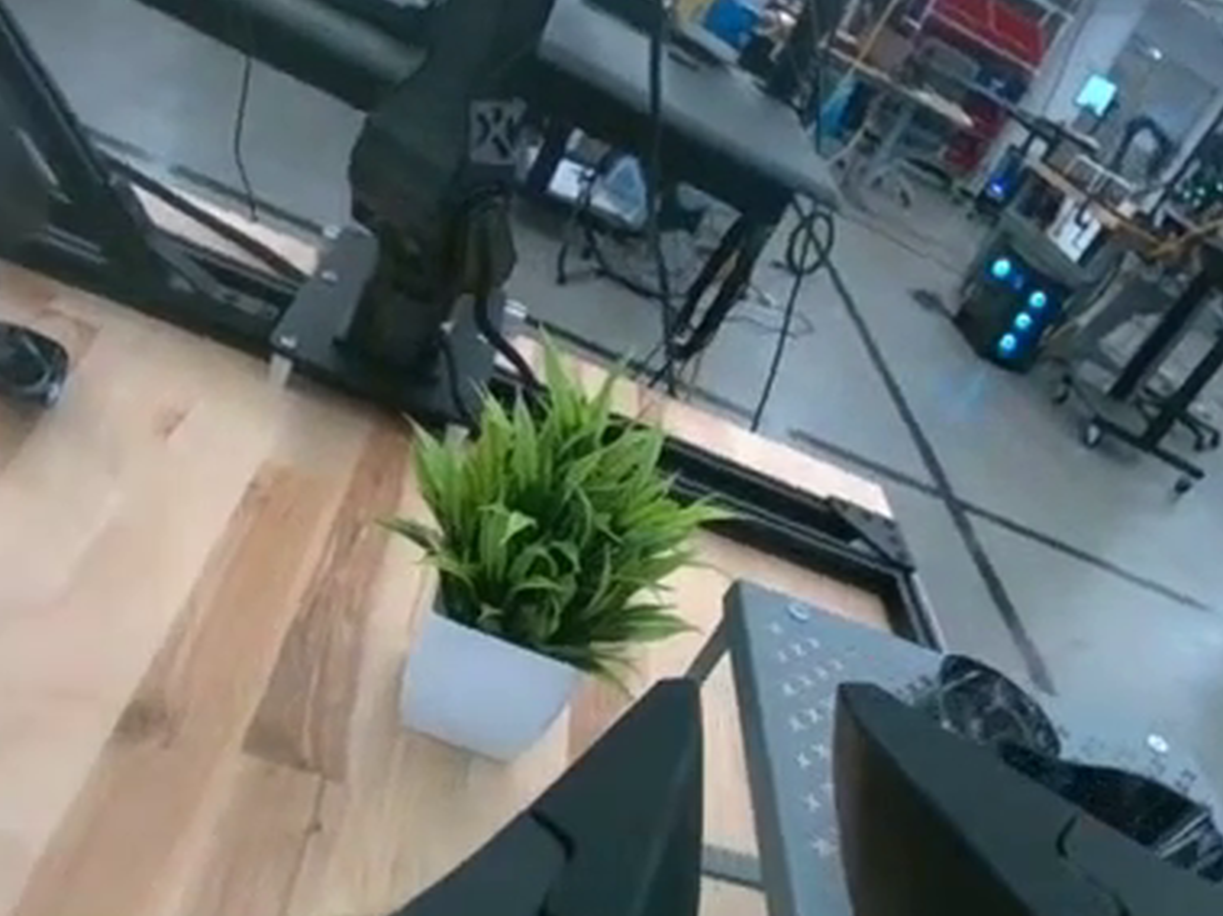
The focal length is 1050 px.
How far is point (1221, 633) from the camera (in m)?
3.612
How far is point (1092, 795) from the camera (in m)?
0.317
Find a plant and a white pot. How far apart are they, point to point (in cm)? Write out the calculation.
Plant: at (556, 537), depth ≈ 38.5 cm
White pot: at (485, 688), depth ≈ 42.3 cm
Difference in the image plane ≈ 6.9 cm
Depth difference = 42.3 - 38.5 = 3.8 cm
Distance = √(difference in the image plane² + depth difference²) = √(6.9² + 3.8²) = 7.9 cm
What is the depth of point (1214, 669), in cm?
332.8
